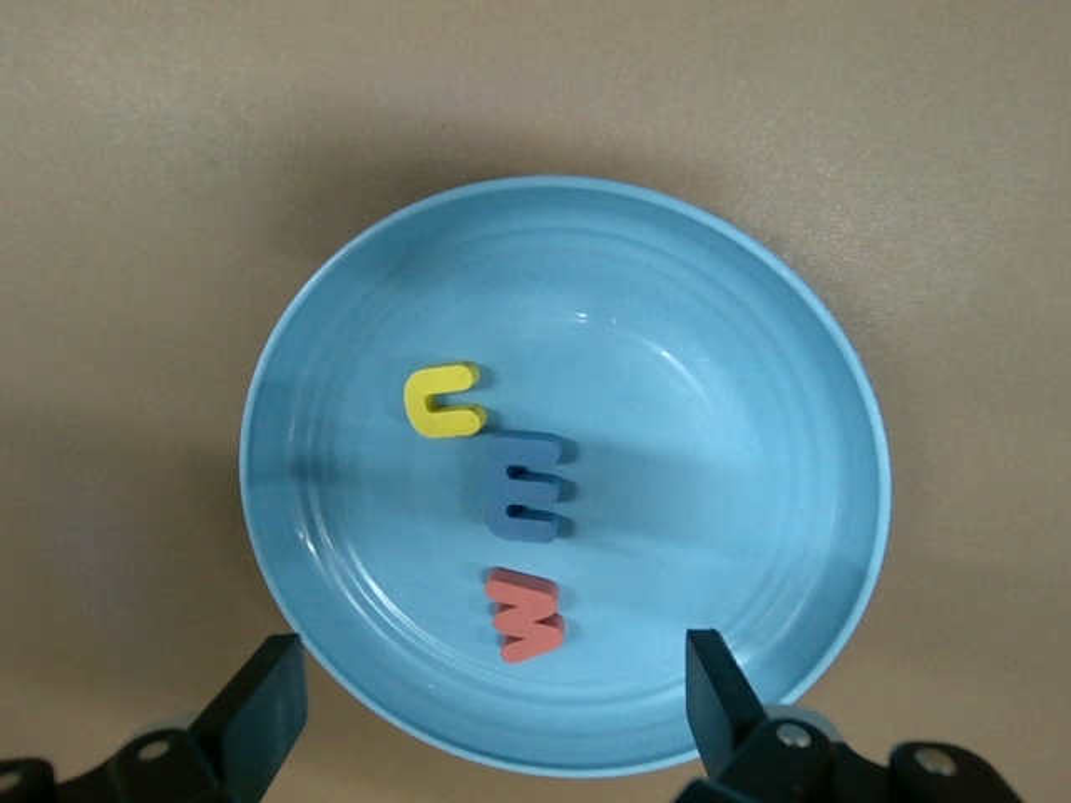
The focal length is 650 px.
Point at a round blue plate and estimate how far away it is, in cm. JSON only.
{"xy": [785, 385], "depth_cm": 19.3}
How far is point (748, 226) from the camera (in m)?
0.189
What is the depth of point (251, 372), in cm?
22.3
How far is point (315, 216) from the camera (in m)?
0.205
